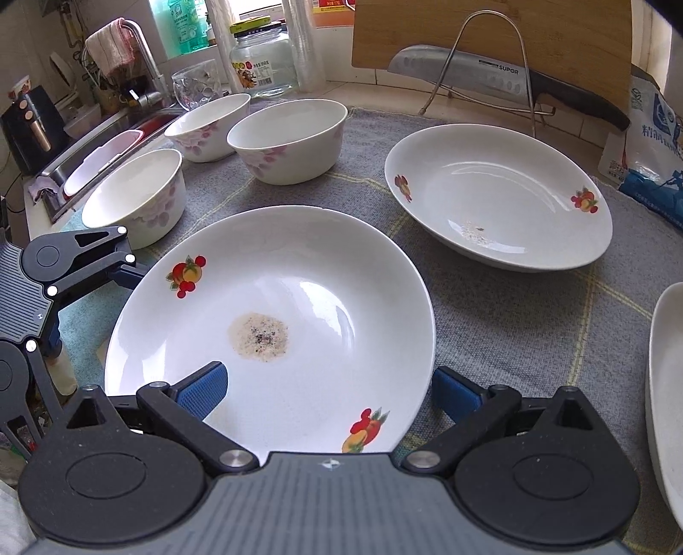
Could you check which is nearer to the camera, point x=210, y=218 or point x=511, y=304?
point x=511, y=304
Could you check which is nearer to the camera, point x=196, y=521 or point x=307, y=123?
point x=196, y=521
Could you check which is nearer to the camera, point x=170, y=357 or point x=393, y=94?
point x=170, y=357
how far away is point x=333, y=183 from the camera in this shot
0.267 metres
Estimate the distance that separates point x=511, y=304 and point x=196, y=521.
0.192 metres
